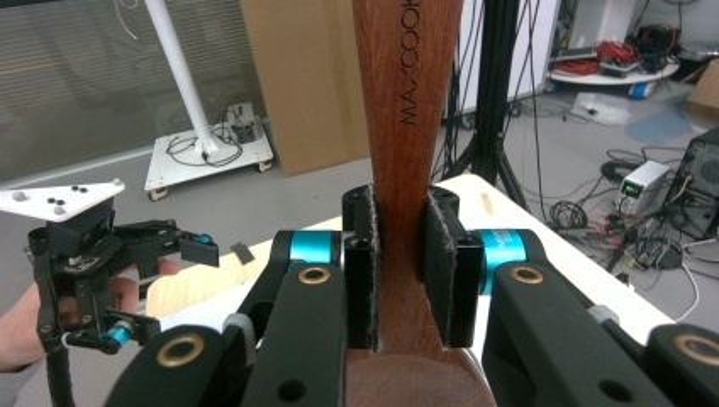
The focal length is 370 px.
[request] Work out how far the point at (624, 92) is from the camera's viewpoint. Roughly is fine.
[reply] 240 cm
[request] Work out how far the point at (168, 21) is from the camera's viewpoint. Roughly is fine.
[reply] 167 cm
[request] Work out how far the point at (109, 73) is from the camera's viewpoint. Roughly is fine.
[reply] 212 cm
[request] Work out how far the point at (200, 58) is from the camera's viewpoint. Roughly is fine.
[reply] 216 cm
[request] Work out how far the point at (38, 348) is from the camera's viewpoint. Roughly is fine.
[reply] 32 cm
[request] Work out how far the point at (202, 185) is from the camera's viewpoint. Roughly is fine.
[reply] 201 cm
